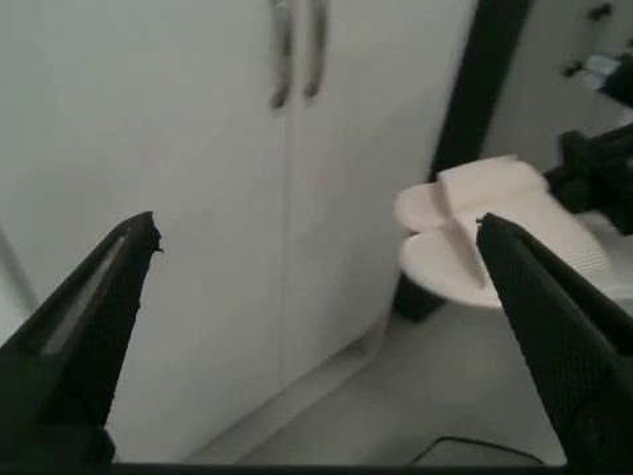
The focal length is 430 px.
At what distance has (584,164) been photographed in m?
0.269

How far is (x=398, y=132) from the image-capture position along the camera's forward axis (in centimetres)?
44.9

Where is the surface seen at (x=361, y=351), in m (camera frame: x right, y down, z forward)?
(0.084, 0.217, 0.824)

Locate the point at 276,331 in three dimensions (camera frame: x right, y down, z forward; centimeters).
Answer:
(-4.5, 10.3, 46.7)

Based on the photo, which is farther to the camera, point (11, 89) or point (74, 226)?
point (74, 226)

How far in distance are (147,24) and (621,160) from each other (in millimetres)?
265

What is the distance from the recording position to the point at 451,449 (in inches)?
28.17

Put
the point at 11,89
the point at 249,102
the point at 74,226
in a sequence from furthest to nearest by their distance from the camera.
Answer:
the point at 249,102 → the point at 74,226 → the point at 11,89

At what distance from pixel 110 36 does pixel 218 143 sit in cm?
9.4

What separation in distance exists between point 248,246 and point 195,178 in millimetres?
91

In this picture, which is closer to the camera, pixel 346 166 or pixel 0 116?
pixel 0 116

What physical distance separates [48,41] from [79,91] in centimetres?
2.5

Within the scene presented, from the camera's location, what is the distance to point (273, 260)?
0.391 m

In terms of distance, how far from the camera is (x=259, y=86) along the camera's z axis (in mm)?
283

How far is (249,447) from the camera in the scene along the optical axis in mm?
647

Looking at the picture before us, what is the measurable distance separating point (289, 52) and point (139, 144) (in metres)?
0.121

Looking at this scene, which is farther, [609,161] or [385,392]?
[385,392]

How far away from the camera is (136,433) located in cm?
36.7

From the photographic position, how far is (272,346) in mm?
477

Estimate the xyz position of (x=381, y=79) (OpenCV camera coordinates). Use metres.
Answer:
(0.056, -0.139, 0.385)

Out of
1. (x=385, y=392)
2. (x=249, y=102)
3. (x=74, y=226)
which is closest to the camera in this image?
(x=74, y=226)

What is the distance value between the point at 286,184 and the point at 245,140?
0.065 meters

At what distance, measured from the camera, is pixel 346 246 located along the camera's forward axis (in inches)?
18.92
